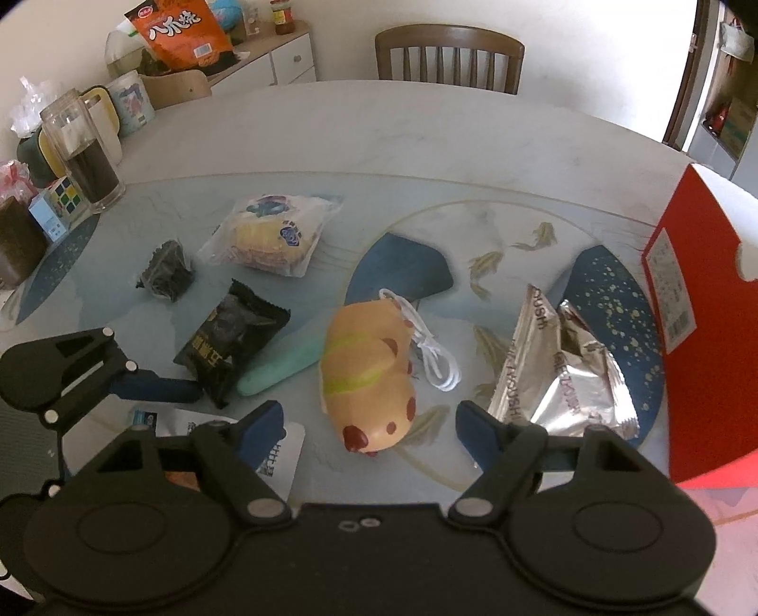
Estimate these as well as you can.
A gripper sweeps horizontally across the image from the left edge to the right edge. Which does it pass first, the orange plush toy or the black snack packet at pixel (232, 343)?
The black snack packet.
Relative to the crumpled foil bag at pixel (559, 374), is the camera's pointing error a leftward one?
Yes.
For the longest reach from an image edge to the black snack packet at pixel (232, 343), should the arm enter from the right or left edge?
Right.
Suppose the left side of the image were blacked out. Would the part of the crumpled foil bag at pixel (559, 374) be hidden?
No.
